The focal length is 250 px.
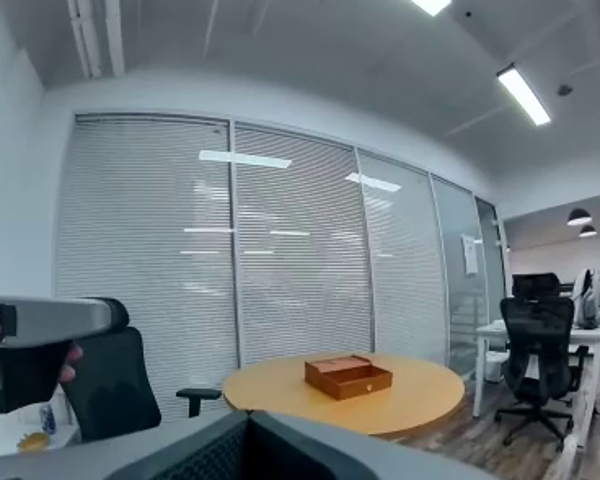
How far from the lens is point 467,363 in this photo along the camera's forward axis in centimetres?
252.9

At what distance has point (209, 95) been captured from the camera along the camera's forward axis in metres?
1.715

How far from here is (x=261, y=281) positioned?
154.5 centimetres

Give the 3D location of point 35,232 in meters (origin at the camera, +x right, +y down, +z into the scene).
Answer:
(-1.450, -0.128, 0.926)

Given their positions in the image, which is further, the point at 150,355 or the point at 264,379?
the point at 150,355

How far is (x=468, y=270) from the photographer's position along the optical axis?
2805mm

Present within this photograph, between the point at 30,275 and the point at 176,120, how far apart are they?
1.350 meters

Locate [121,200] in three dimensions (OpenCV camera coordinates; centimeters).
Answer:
(-104.2, -28.4, 125.8)

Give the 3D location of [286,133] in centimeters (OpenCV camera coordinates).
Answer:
(-9.2, -84.1, 193.2)

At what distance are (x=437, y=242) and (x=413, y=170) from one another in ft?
2.607

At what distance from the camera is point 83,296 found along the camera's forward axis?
1026 millimetres

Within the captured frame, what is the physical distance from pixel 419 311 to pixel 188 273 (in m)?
2.053

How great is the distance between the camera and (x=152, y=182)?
1.375 m

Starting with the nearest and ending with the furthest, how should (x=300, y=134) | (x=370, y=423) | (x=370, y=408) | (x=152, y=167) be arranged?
(x=370, y=423)
(x=370, y=408)
(x=152, y=167)
(x=300, y=134)

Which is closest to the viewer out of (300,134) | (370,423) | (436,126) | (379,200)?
(370,423)

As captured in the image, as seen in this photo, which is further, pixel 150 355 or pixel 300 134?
pixel 300 134

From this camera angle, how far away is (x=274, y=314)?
1.533 m

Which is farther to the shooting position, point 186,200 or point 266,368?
point 186,200

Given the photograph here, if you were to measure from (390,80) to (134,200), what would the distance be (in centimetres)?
301.7

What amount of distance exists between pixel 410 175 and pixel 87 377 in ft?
10.022

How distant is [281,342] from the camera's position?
1505 mm

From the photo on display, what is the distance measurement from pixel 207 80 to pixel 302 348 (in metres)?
2.120

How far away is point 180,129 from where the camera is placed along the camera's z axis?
1547mm
